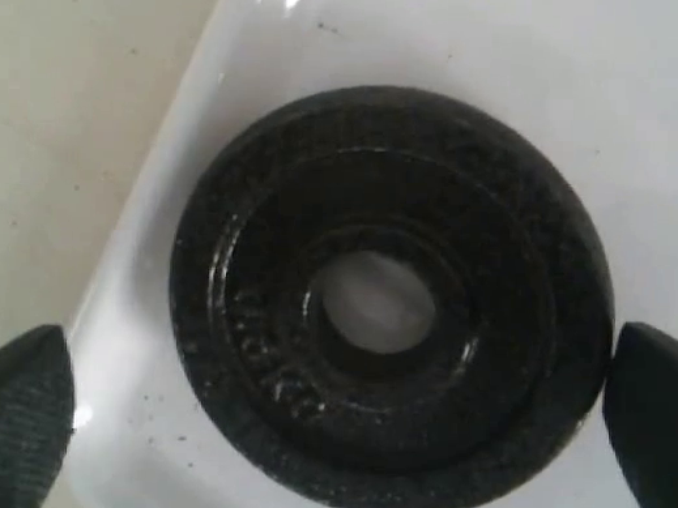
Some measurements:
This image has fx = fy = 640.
Find the gripper displacement, left-right and up-down in the camera view, that aligns it with the white tray at (x=600, y=29). Give it in millimetres. Use a full sentence. Lining the jaws up with the white tray at (x=600, y=29) requires a translation of 49 millimeters right and 59 millimeters up.
Tool tip moves 10 millimeters along its heading. Still short of the white tray at (x=600, y=29) afterwards? Yes
